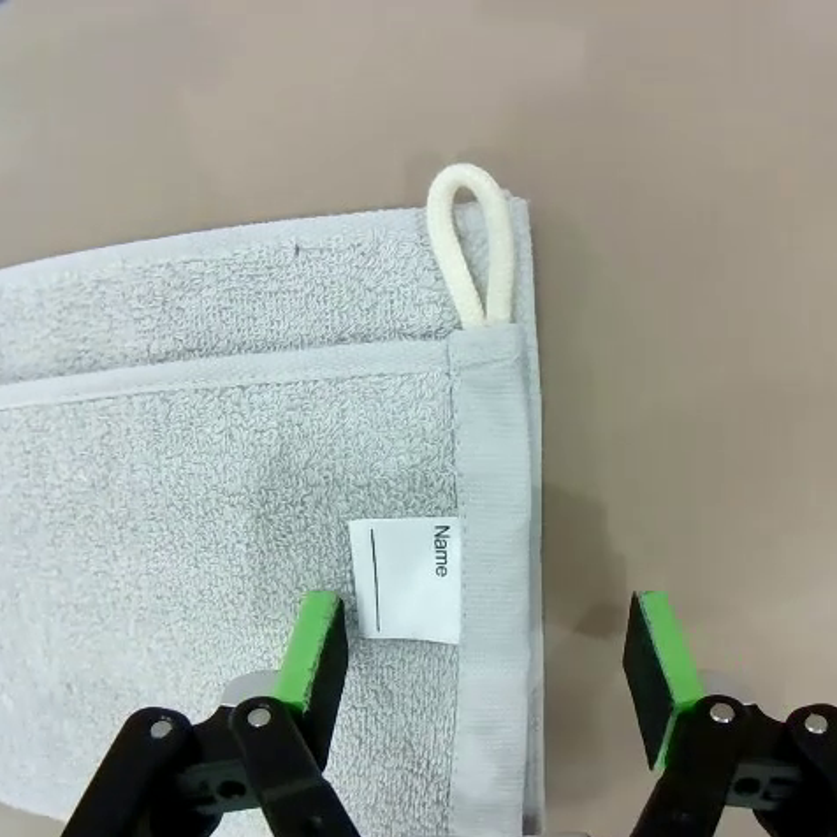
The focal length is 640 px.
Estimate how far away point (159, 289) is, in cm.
14.8
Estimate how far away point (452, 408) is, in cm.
14.7
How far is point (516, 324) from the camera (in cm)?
14.1
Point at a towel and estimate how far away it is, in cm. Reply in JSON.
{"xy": [157, 426], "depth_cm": 15.5}
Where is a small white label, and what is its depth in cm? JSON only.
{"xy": [407, 558], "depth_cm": 15.0}
